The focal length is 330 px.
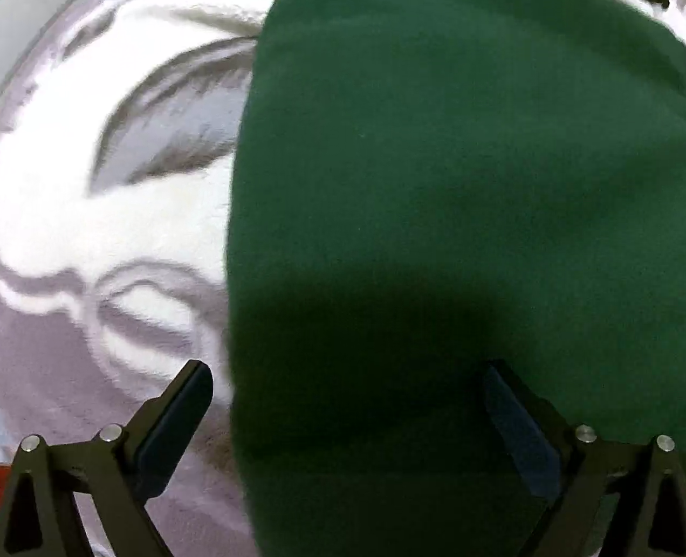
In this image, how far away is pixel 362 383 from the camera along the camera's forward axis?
11.1cm

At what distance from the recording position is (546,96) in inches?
4.60

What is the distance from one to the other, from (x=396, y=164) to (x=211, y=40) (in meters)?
0.220

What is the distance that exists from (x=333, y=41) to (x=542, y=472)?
0.591 ft

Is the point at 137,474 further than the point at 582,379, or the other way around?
the point at 582,379

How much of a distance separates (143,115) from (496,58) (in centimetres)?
24.0

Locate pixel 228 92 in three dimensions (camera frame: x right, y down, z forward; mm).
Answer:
(-79, -128, 195)

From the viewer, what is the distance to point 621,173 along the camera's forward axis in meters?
0.112

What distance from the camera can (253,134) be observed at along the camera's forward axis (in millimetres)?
129

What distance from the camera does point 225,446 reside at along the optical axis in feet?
0.510

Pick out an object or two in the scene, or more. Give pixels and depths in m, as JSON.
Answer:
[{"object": "fluffy floral blanket", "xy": [71, 201], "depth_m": 0.191}, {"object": "dark green garment", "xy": [449, 169], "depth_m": 0.117}]

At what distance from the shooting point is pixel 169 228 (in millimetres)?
179

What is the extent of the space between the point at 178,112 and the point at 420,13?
0.173m

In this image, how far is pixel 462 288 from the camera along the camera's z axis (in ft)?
0.372

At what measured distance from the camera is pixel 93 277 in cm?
17.7

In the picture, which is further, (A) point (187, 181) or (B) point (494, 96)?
(A) point (187, 181)

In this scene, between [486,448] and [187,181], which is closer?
[486,448]

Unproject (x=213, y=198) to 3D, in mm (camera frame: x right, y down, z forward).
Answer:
(-75, -46, 180)
